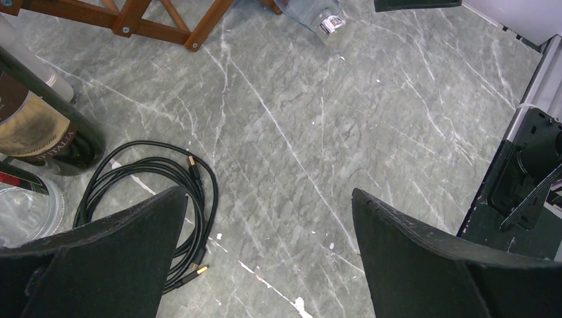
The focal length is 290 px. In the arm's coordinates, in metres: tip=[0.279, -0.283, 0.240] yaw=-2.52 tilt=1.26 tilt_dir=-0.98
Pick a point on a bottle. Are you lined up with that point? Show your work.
Bottle: pixel (50, 137)
Spot straight below the gripper: (256, 240)
Offset right in the image ≈ -0.202 m
Offset up in the image ≈ 0.078 m
Image right, in the arm's axes = (cos(yaw), sin(yaw)) = (cos(-2.52), sin(-2.52)) = (-0.813, -0.582)
Image up, in the arm's axes = (-sin(yaw), cos(yaw)) = (0.582, -0.813)
Move = offset right * image right + offset up * image up = -0.202 * (-0.813, -0.582) + 0.078 * (0.582, -0.813) = (0.210, 0.054) m
Target = tip + move = (0.279, -0.283) + (0.210, 0.054) = (0.489, -0.229) m
Length of the move = sqrt(0.210^2 + 0.054^2) = 0.217 m
Lined up (within 0.02 m)? 0.217 >= 0.02, so no
